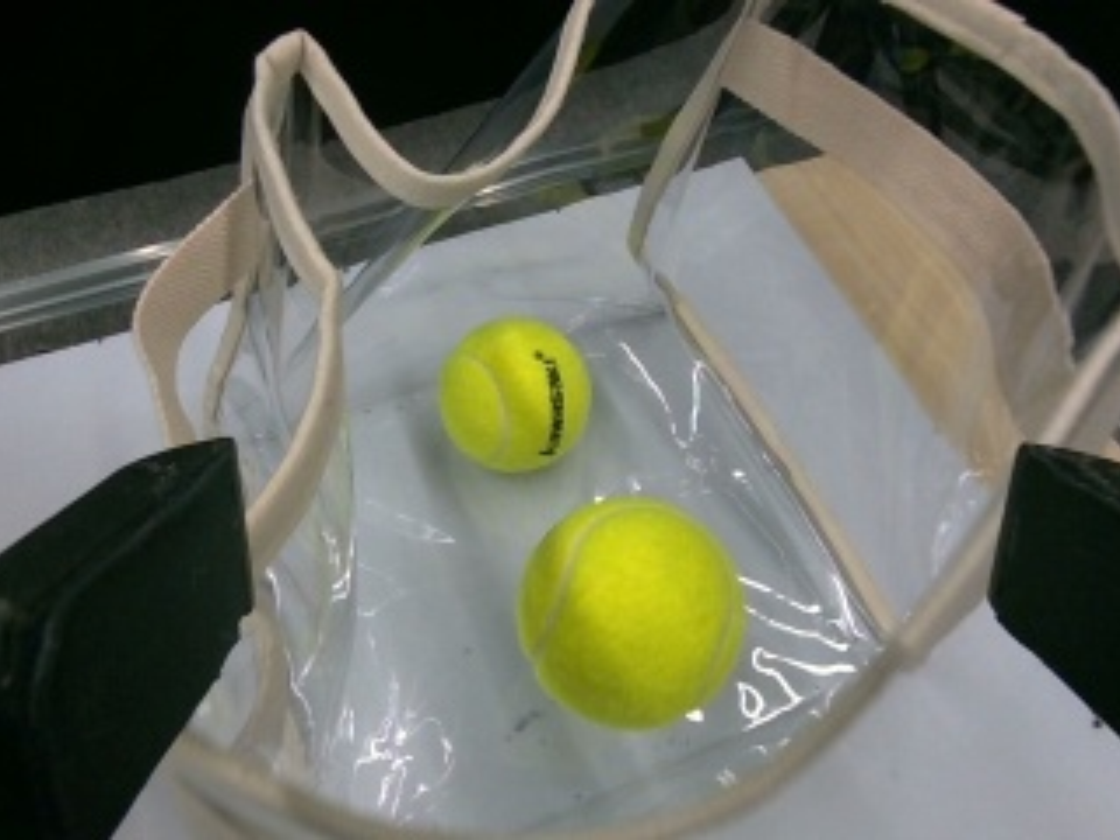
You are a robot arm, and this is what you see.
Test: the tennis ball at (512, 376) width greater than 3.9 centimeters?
Yes.
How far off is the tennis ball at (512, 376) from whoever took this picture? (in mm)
310 millimeters.
